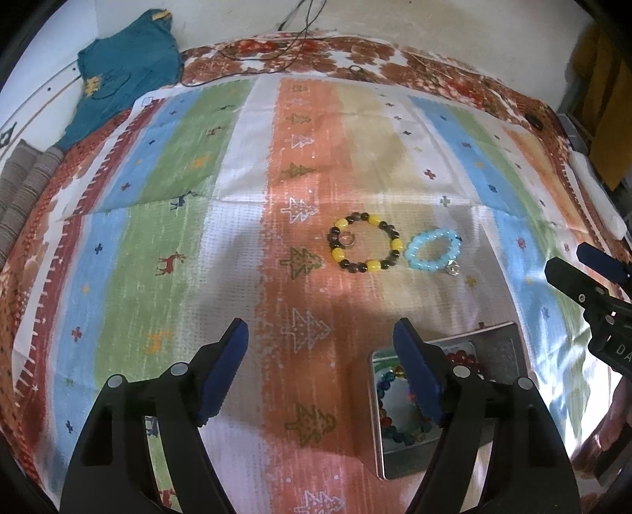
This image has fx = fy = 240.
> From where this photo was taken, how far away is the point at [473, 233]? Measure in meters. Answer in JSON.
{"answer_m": 0.269}
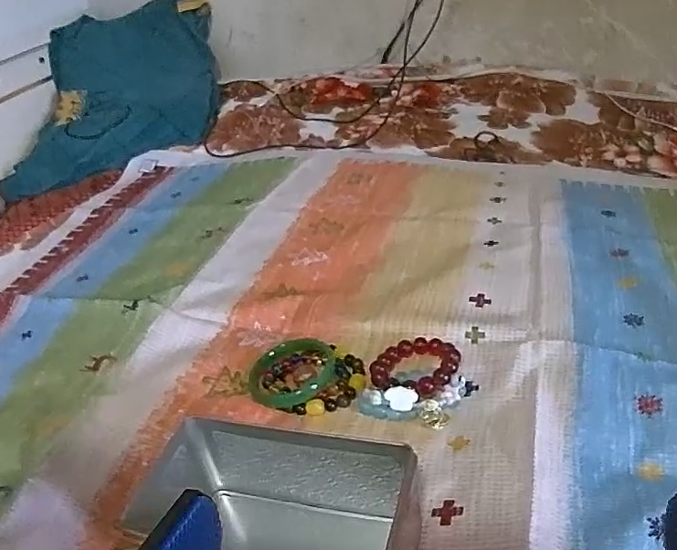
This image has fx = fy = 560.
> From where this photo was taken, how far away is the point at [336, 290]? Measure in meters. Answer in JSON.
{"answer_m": 0.541}
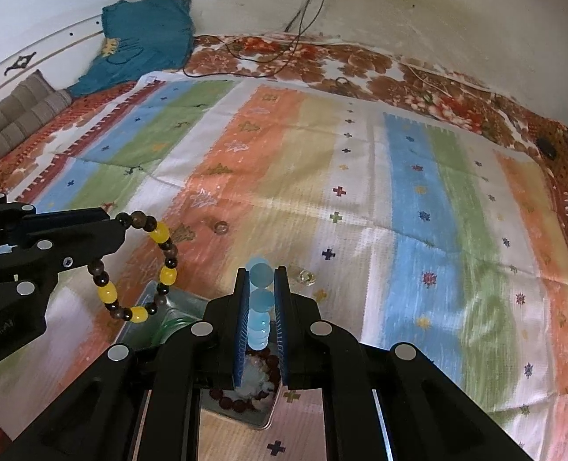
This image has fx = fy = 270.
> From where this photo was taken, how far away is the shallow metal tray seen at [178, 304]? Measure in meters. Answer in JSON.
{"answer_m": 0.248}
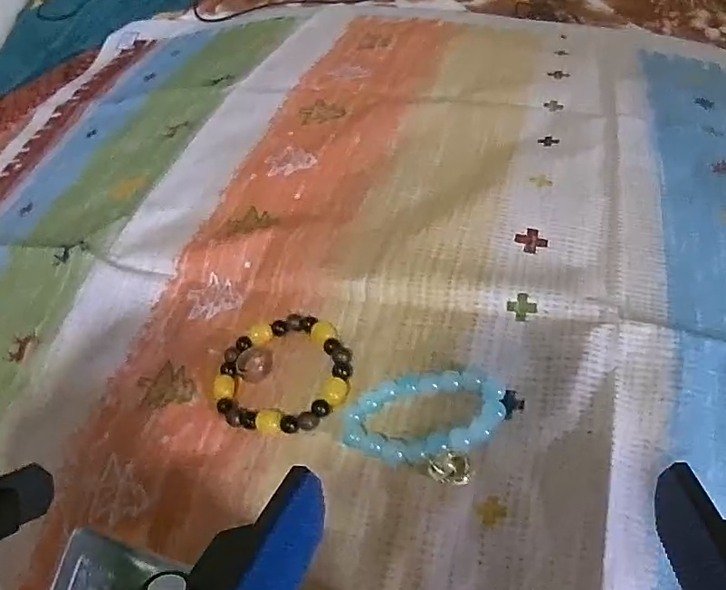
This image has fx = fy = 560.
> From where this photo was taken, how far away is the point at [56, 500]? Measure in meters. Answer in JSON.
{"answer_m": 0.258}
